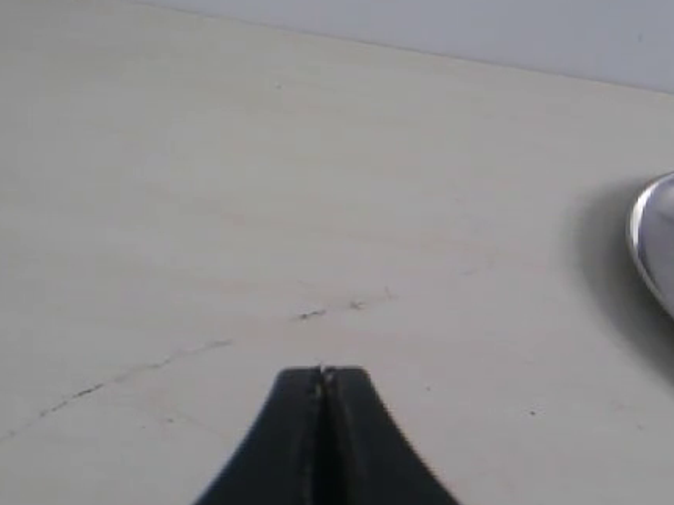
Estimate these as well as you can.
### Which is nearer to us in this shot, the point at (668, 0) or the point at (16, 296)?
The point at (16, 296) is the nearer one.

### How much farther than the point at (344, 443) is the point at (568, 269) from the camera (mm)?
Just about 360mm.

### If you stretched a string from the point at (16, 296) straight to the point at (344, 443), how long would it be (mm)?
The distance is about 315mm.

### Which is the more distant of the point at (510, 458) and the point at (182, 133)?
The point at (182, 133) is more distant.

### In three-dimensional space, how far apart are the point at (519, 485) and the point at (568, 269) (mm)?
163mm or so.

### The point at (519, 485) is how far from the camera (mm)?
Estimated at 327mm.

